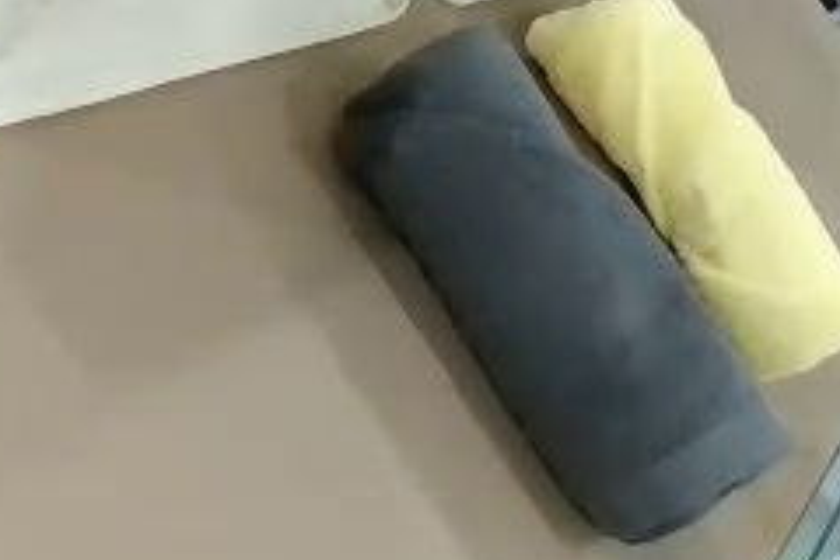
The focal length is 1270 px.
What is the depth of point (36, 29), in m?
0.360
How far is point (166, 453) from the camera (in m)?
0.380
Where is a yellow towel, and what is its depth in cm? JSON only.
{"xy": [628, 61], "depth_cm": 62.2}
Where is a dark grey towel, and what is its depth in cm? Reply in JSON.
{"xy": [596, 344], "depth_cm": 46.7}
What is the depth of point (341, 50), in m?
0.547
